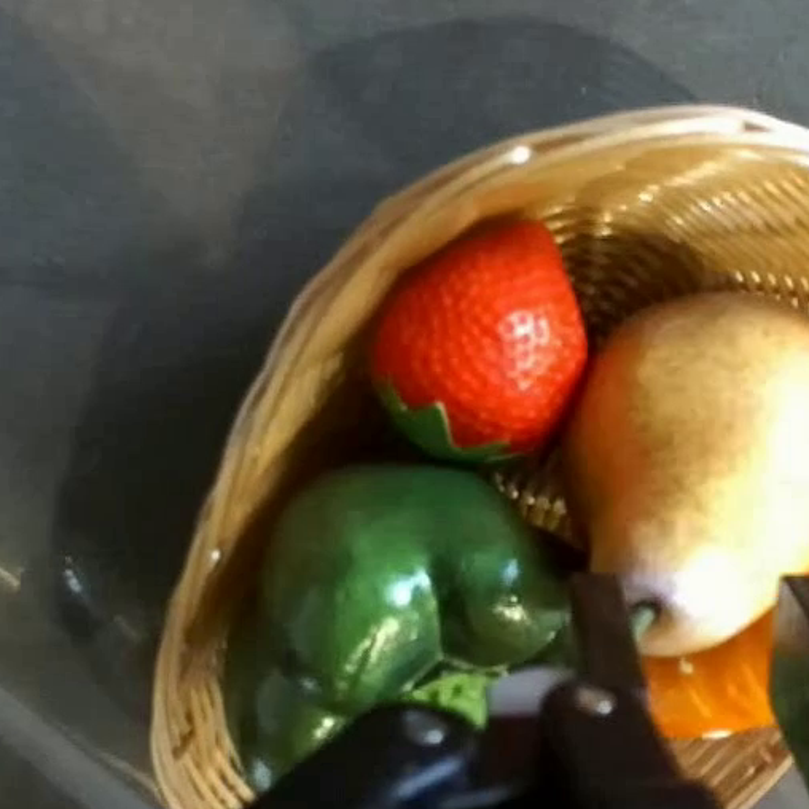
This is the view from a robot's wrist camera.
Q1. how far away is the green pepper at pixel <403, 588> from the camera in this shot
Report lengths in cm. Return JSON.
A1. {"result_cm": 20.7}

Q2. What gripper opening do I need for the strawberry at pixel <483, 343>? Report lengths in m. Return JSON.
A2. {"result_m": 0.042}

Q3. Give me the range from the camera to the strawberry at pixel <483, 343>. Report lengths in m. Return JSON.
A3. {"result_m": 0.210}

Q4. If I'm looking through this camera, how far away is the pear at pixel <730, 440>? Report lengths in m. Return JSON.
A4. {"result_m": 0.209}

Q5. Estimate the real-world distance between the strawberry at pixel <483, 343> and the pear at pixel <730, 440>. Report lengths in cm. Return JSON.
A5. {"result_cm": 4.8}

